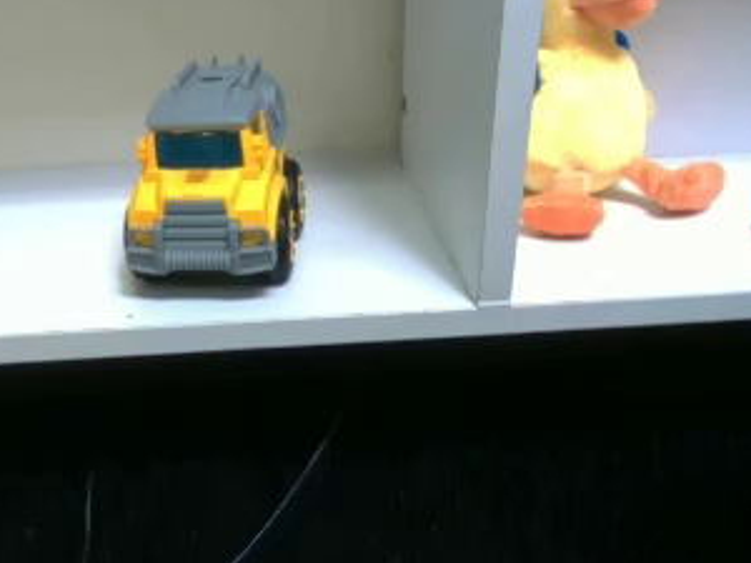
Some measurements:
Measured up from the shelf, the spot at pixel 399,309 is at zero inches.
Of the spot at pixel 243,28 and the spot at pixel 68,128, the spot at pixel 68,128 is lower.
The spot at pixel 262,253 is one inch above the shelf.
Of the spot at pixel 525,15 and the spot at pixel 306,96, the spot at pixel 525,15 is higher.
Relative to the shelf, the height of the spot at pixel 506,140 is two inches.
